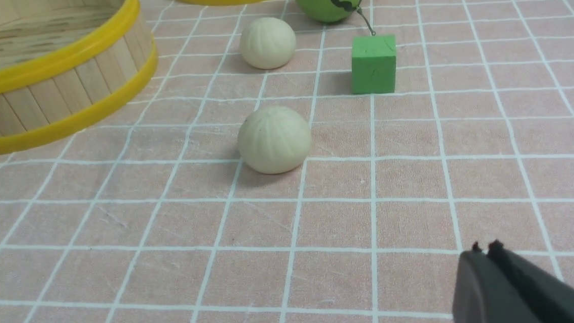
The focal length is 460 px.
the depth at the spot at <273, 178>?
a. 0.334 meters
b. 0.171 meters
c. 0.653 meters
a
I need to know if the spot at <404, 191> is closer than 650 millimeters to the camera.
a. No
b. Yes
b
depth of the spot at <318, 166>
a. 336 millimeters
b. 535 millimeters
a
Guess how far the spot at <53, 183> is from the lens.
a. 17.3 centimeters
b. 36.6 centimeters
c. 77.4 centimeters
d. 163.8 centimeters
b
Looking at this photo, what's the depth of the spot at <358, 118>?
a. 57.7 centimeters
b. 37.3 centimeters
b
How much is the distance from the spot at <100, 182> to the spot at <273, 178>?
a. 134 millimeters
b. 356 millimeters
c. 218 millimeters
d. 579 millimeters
a
